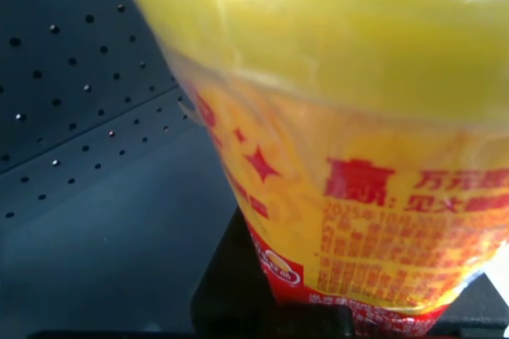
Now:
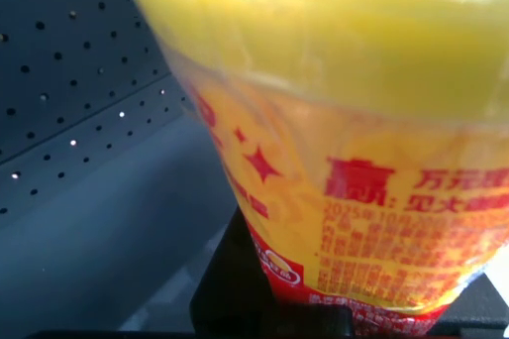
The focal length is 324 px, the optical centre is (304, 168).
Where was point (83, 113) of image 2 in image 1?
[97, 119]
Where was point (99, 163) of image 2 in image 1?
[111, 169]
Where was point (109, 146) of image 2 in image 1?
[122, 152]
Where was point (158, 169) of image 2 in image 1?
[174, 177]
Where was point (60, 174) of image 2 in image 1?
[70, 181]
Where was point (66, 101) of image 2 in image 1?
[82, 107]
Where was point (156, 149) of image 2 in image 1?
[172, 157]
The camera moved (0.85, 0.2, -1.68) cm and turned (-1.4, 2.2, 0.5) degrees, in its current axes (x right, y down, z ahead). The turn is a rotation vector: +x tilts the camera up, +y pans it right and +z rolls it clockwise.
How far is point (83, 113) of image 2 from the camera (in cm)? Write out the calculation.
Match in image 1: (97, 119)
Lens distortion: small
With the camera's turn undone = (97, 119) rotated by (1.4, -2.2, -0.5) degrees = (78, 111)
Disparity in x = 78 - 83 = -5 px, too small to triangulate
Depth by eye: about 28.8 cm
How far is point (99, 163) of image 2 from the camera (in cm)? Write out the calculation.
Match in image 1: (111, 169)
Lens distortion: small
With the camera's turn undone = (111, 169) rotated by (1.4, -2.2, -0.5) degrees = (94, 163)
Disparity in x = 94 - 99 = -5 px, too small to triangulate
Depth by eye: about 32.0 cm
